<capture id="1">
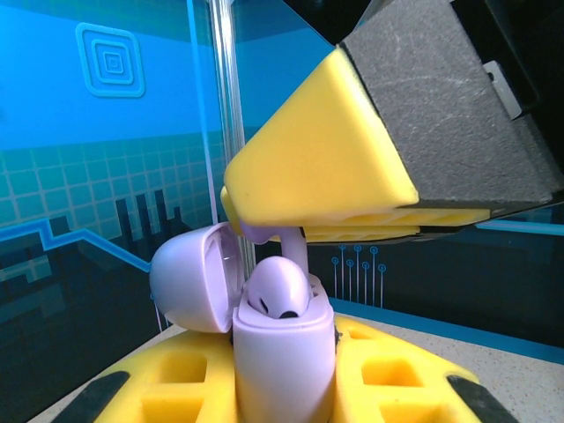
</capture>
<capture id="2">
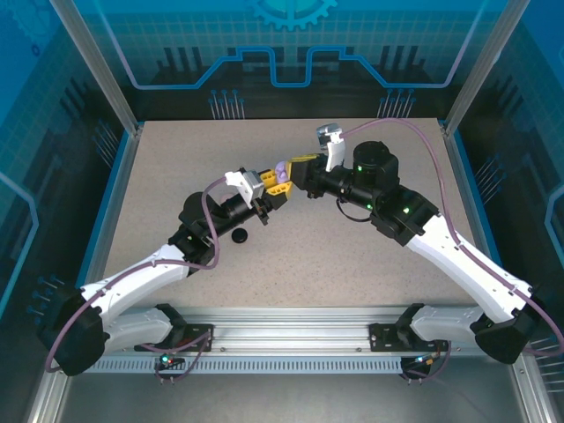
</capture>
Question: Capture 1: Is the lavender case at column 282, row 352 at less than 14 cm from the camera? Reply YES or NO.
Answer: YES.

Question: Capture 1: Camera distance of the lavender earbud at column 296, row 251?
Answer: It's roughly 8.3 cm from the lens.

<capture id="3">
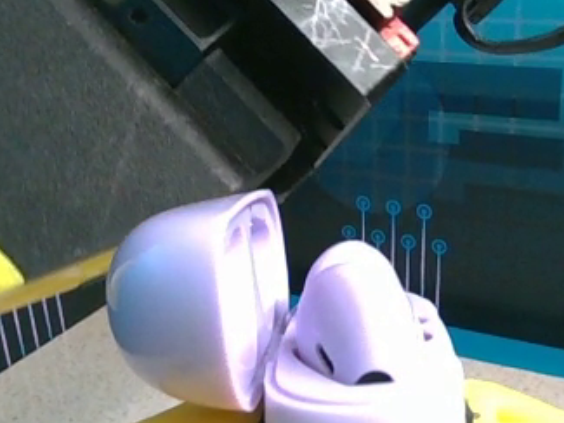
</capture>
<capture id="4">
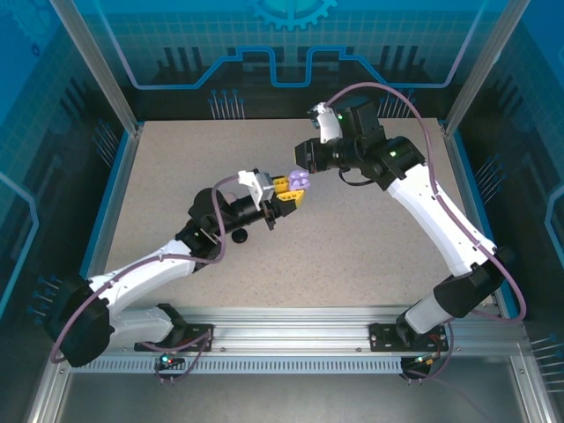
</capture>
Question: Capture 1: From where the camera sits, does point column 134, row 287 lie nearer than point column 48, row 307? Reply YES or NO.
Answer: NO.

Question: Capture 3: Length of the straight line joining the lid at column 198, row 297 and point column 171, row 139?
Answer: That's roughly 4.3 cm.

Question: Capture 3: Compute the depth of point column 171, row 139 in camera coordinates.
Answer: The depth is 10.3 cm.

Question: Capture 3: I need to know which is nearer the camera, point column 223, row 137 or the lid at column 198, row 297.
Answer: the lid at column 198, row 297

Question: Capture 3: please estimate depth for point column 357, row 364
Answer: Estimated at 6.2 cm.

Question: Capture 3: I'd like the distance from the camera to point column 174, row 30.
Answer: I'd say 10.6 cm.

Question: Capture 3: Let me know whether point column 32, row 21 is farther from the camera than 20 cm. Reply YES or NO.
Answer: NO.

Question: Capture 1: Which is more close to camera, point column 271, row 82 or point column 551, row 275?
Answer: That would be point column 551, row 275.

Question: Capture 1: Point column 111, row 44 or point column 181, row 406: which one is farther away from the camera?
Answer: I'd go with point column 111, row 44.

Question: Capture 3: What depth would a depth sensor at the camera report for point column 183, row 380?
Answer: I'd say 6.8 cm.

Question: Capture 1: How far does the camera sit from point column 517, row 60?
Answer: Roughly 8.3 cm from the viewpoint.

